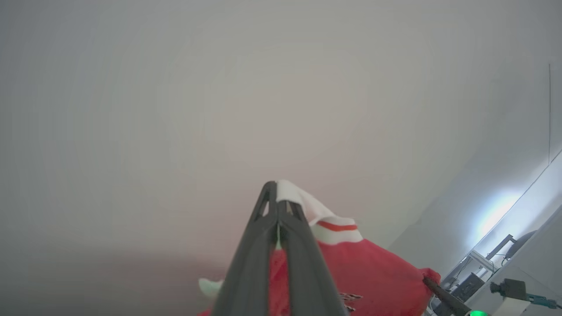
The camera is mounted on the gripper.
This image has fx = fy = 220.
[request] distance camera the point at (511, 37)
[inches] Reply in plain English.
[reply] Looking through the camera, the point at (511, 37) is about 16.9 in away.
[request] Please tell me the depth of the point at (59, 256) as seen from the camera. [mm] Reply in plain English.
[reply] The range from the camera to the point at (59, 256) is 258 mm.
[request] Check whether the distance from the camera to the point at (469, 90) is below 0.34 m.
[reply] no
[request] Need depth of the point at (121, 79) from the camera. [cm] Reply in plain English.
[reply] The range from the camera to the point at (121, 79) is 20.9 cm.
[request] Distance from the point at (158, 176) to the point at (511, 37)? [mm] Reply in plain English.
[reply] Straight-line distance, the point at (511, 37) to the point at (158, 176): 728 mm.
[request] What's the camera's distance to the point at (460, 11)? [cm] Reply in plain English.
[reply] The point at (460, 11) lies at roughly 34.4 cm from the camera.
